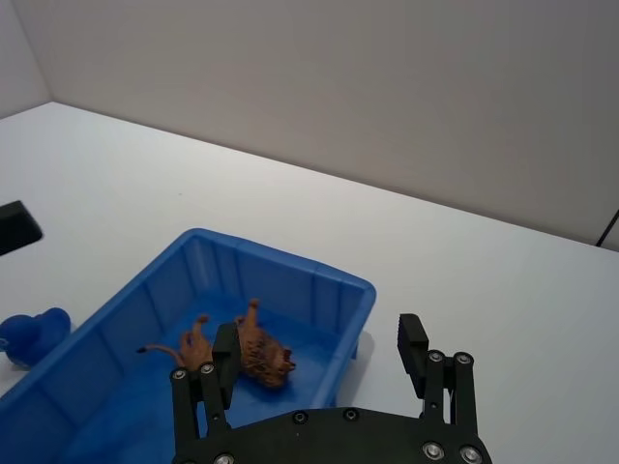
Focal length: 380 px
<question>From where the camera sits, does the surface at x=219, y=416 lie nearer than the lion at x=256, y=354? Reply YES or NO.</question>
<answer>YES</answer>
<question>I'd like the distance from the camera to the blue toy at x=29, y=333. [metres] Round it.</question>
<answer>Around 0.30 metres</answer>
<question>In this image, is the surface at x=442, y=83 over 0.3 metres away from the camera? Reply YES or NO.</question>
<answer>YES</answer>
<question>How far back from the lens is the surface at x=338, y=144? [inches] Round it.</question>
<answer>Around 21 inches</answer>
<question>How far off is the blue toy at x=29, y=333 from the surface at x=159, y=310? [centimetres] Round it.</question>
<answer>Around 10 centimetres</answer>
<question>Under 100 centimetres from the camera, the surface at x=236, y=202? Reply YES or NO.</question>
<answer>YES</answer>
